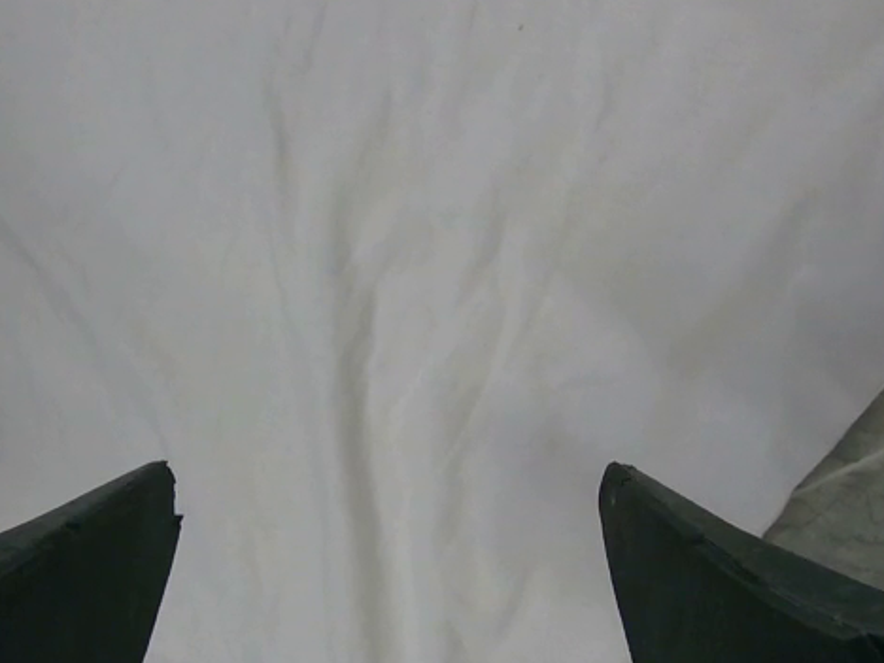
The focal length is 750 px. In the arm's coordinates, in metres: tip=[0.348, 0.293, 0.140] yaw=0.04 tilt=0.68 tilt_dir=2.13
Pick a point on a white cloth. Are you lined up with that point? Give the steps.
White cloth: at (391, 235)
Going straight down, the gripper lands at: (531, 350)
Offset right in the image ≈ -0.051 m
Offset up in the image ≈ 0.037 m
Image right, in the arm's axes = (cos(yaw), sin(yaw)) = (cos(0.04), sin(0.04)) = (0.999, 0.040)
Image up, in the arm's axes = (-sin(yaw), cos(yaw)) = (-0.040, 0.999)
Move = offset right × image right + offset up × image up = -0.051 × (0.999, 0.040) + 0.037 × (-0.040, 0.999) = (-0.052, 0.035) m
Goal = tip + move = (0.348, 0.293) + (-0.052, 0.035) = (0.296, 0.328) m
Distance to move = √((-0.052)² + 0.035²) = 0.063 m
Lined up (within 0.02 m)? 0.063 ≥ 0.02, so no
